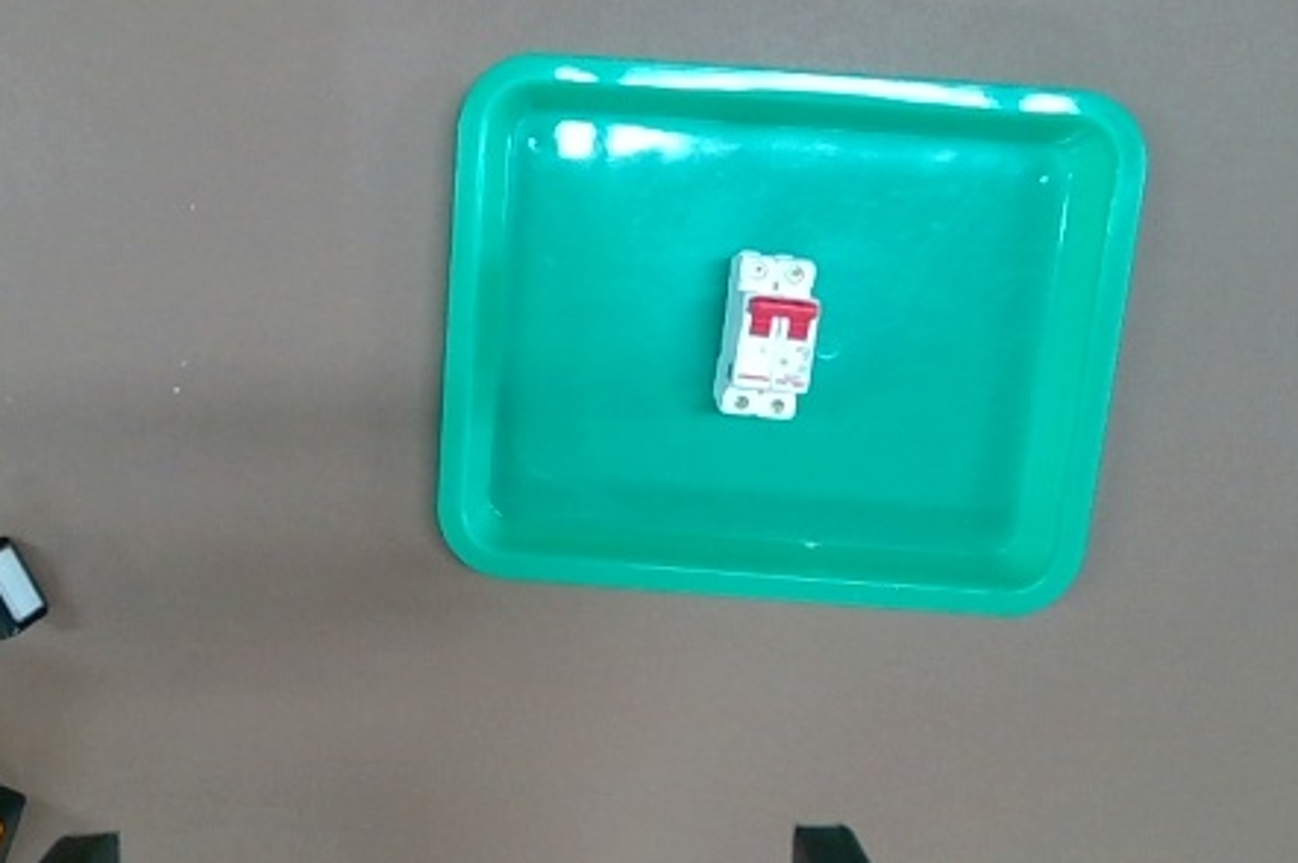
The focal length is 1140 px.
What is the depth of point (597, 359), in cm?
59.5
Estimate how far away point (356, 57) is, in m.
0.572
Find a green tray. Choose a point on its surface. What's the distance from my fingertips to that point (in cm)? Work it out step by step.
Where the fingertips would meet: at (458, 849), depth ≈ 16.4 cm
Green tray: at (527, 315), depth ≈ 59.2 cm
Forward = object depth − fingertip depth = 59.2 − 16.4 = 42.8 cm
Right of the fingertips ≈ 0.8 cm
Down from the fingertips ≈ -12.2 cm
Total distance = √(forward² + right² + down²) = √(42.8² + 0.8² + (-12.2)²) = 44.5 cm
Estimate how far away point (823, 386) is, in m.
0.591
